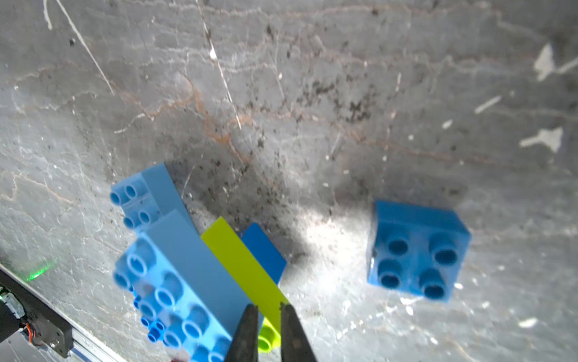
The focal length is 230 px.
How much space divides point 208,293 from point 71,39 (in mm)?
163

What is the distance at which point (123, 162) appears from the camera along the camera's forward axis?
0.501 ft

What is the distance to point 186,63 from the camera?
117mm

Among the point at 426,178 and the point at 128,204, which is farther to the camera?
the point at 128,204

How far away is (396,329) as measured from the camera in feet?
0.446

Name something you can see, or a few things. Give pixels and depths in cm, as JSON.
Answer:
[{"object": "lime-green brick", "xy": [240, 262], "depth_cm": 11.6}]

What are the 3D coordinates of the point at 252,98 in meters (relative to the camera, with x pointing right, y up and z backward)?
(-0.019, 0.038, -0.114)

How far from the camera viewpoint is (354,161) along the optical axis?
111mm

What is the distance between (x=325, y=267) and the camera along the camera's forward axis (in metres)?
0.135

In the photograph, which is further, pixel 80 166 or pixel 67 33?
pixel 80 166

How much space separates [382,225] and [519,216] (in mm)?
56

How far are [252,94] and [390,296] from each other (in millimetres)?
124

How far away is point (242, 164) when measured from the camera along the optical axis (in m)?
0.127

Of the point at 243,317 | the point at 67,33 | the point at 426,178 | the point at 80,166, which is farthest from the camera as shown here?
the point at 80,166

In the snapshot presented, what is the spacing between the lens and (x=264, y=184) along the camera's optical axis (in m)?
0.128

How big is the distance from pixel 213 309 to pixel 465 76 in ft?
0.423

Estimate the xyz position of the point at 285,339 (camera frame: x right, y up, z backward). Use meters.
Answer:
(-0.001, -0.047, -0.073)

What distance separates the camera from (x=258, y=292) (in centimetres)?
11.4
